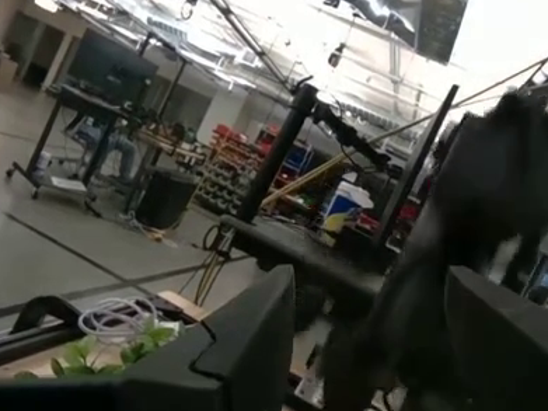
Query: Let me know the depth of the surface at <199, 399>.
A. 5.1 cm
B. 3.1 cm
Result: A
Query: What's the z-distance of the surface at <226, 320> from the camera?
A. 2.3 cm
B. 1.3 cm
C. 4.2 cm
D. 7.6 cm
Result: D
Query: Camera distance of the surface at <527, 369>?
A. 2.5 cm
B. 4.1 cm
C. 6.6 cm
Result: C
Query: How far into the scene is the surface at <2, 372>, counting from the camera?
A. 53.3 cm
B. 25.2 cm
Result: A
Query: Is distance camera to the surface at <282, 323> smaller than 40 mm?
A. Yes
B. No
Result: B
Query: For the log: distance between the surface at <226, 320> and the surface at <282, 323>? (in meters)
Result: 0.016 m
